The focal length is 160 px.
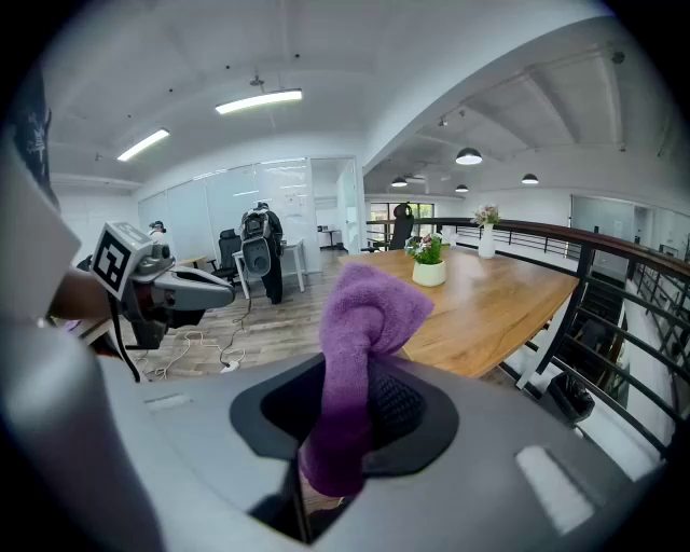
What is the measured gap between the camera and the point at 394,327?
0.320 ft

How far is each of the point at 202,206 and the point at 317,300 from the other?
3.145 metres

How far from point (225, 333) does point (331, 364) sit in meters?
2.096

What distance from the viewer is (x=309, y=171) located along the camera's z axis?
9.710 ft

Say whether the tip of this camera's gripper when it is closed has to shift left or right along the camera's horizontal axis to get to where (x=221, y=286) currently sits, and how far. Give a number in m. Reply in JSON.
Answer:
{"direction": "left", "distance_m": 0.152}

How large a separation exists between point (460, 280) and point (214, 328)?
2.419 meters

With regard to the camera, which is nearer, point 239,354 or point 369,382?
point 369,382

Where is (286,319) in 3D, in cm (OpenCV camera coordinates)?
(-72.6, 56.0, 180.0)

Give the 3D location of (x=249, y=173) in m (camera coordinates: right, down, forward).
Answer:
(-1.966, -1.976, 2.663)

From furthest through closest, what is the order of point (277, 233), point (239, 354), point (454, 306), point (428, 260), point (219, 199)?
point (219, 199) > point (277, 233) > point (239, 354) > point (428, 260) > point (454, 306)

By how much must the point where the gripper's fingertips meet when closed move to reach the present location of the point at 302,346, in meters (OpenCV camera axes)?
(-0.408, 0.626, 1.267)

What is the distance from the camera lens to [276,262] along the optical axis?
204.6 centimetres

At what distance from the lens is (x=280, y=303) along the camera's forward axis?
2.187 meters

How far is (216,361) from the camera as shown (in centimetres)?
112.3

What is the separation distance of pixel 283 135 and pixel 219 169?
1473 millimetres

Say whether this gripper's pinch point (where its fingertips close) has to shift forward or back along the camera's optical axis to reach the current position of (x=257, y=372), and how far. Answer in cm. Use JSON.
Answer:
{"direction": "back", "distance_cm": 4.4}

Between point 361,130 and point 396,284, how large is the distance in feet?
13.040

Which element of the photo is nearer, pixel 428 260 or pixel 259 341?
pixel 428 260

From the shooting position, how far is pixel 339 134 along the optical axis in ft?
8.916

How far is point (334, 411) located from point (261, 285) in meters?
3.286

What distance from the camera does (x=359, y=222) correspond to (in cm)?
342.8

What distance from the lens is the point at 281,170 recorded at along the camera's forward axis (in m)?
2.813

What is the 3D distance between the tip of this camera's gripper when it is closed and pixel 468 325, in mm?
364

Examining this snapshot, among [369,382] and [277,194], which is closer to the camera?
[369,382]

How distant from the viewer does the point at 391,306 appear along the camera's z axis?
99 mm

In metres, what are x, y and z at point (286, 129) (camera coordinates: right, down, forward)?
(-1.227, -2.819, 2.502)

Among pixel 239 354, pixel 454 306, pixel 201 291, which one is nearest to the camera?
pixel 201 291
